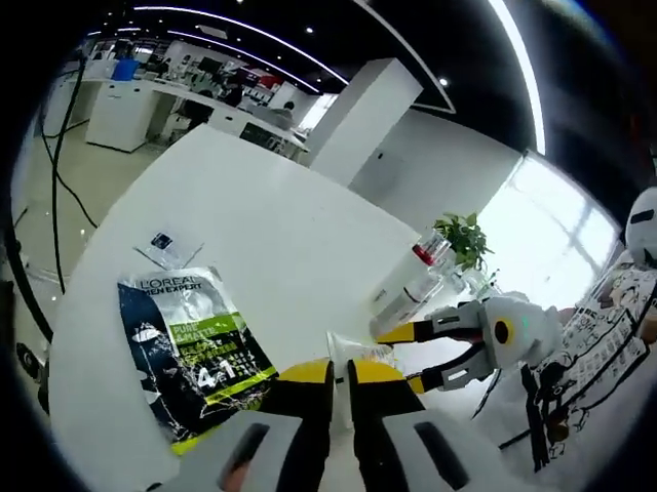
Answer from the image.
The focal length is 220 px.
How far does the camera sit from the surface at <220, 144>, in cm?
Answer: Around 57.8cm.
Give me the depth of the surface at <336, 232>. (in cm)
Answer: That's 54.2cm.
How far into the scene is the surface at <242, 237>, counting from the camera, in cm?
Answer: The depth is 29.4cm.
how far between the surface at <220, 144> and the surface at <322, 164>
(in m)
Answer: approx 2.134m
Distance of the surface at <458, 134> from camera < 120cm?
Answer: No
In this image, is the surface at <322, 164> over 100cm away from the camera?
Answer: Yes
